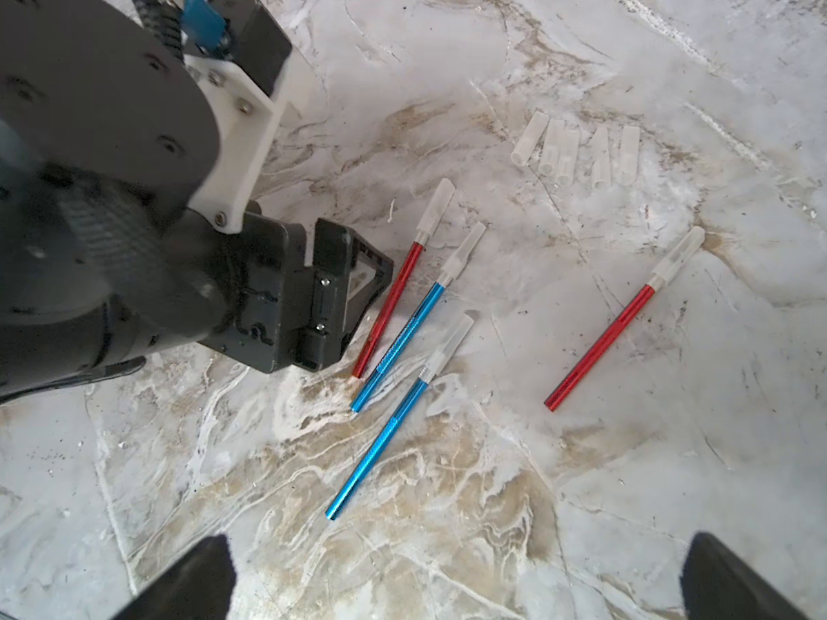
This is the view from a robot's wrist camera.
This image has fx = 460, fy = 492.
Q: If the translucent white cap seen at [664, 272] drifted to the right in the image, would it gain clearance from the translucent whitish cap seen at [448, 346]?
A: yes
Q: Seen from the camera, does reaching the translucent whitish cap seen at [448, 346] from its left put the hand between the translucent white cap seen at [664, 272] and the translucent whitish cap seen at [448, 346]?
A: no
